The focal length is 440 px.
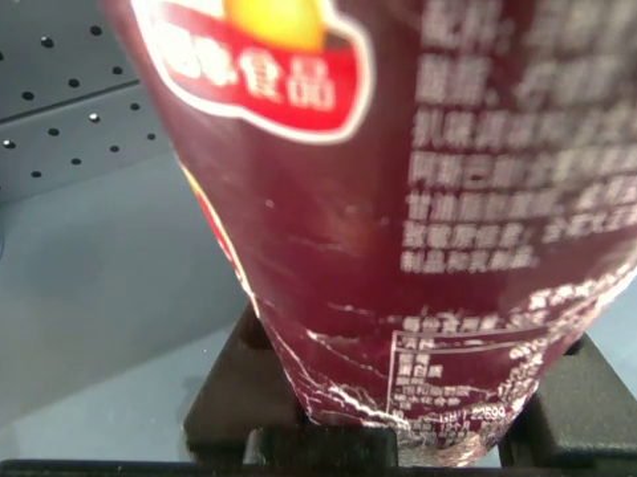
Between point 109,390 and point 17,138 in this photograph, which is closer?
point 109,390

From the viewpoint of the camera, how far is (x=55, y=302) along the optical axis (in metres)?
0.241

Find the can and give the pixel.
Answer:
(438, 198)

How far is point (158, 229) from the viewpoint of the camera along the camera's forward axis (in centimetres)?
26.7

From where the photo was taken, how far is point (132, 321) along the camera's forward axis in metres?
0.232

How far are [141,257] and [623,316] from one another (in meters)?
0.262

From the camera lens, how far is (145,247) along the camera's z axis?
0.850ft

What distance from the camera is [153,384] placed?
211 millimetres

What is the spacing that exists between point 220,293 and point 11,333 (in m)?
0.105

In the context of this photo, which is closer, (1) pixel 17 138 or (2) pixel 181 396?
(2) pixel 181 396

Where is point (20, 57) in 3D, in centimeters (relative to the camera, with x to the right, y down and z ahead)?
(-15.3, -9.4, 23.8)

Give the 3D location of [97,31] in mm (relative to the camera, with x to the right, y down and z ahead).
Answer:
(-118, -112, 245)

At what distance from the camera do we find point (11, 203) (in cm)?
28.7

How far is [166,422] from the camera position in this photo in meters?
0.199

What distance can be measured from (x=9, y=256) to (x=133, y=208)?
0.228 ft

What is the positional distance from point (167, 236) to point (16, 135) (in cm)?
10.3

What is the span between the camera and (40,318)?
0.236 meters
